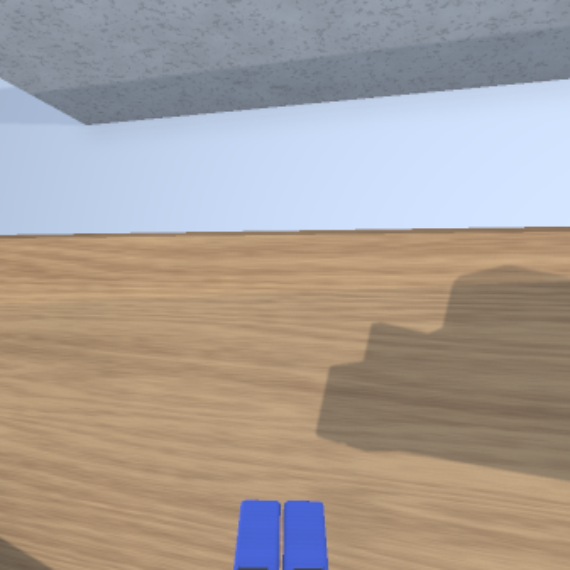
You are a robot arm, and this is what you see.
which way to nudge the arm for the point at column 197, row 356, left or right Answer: left
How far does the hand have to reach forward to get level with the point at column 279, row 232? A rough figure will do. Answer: 3 in
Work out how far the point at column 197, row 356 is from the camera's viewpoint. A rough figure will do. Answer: 7 in
